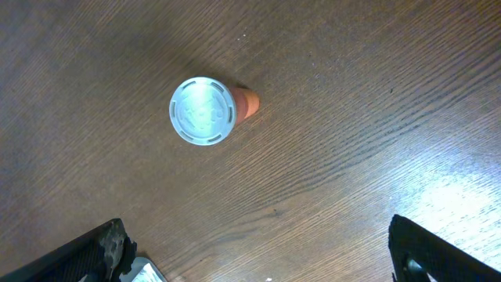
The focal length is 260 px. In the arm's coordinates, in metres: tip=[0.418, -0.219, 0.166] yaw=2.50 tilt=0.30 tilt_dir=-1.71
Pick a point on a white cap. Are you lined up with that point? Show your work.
White cap: at (202, 108)
Going straight down, the gripper lands at: (274, 146)
Error right in the image ≈ -0.029 m
Error up in the image ≈ 0.045 m
Image right, in the arm's axes = (cos(yaw), sin(yaw)) = (cos(2.50), sin(2.50)) = (-0.801, 0.598)
Image up, in the arm's axes = (-sin(yaw), cos(yaw)) = (-0.598, -0.801)
Move = error right · image right + error up · image up = -0.029 · (-0.801, 0.598) + 0.045 · (-0.598, -0.801) = (-0.004, -0.053) m
Goal = tip + move = (0.418, -0.219) + (-0.004, -0.053) = (0.414, -0.272) m
Length of the move = √((-0.004)² + (-0.053)²) = 0.053 m
Lined up (within 0.02 m)? 0.053 ≥ 0.02, so no
